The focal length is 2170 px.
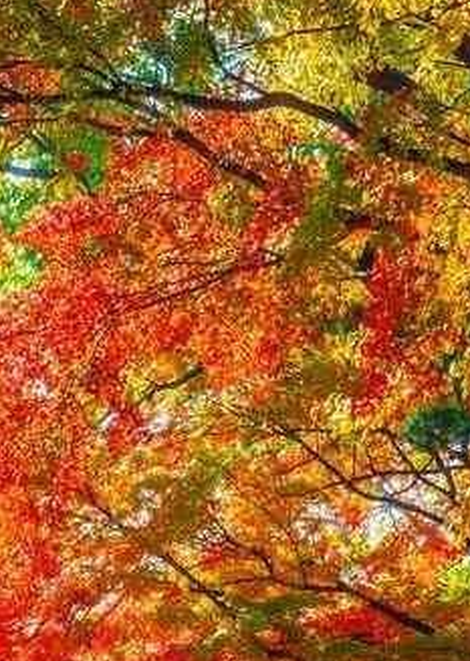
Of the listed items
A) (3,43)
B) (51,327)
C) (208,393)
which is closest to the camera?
(3,43)

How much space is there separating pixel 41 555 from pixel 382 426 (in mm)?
2551

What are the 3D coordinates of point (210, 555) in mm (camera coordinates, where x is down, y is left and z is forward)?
(1646, 178, 15817)

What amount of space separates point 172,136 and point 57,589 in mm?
4184

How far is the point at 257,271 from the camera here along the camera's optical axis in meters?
12.2

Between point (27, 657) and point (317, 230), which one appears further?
point (27, 657)

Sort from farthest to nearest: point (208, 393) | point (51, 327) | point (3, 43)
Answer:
point (208, 393), point (51, 327), point (3, 43)

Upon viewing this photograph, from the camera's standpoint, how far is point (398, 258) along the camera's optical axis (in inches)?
466

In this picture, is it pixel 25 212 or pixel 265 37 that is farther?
pixel 25 212

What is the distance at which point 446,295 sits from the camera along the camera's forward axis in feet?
38.5

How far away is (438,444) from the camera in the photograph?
53.7 ft

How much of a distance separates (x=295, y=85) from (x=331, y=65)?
44 centimetres

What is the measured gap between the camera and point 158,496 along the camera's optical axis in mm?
14939

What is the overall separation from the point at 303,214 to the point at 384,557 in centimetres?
626

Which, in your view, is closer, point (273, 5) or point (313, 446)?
point (273, 5)

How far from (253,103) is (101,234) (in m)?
1.76

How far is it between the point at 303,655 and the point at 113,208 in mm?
4297

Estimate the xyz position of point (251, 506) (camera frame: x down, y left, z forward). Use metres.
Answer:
(1.30, -0.12, 15.94)

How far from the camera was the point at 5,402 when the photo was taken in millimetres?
12712

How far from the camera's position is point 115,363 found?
12685 mm

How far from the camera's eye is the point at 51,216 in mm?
12849

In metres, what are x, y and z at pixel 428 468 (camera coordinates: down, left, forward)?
(1.15, -1.61, 18.01)

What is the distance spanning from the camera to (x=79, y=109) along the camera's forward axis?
10.6 m
